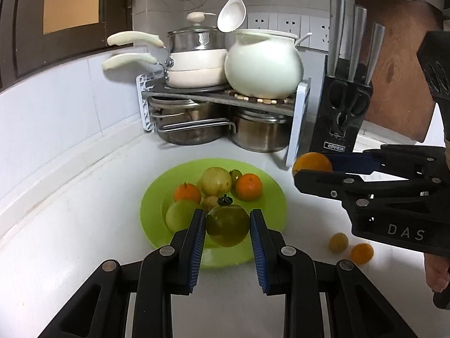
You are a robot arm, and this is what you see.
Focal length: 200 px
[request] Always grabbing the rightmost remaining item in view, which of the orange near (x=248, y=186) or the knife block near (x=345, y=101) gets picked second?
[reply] The orange
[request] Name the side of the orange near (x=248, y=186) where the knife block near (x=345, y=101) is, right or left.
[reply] Right
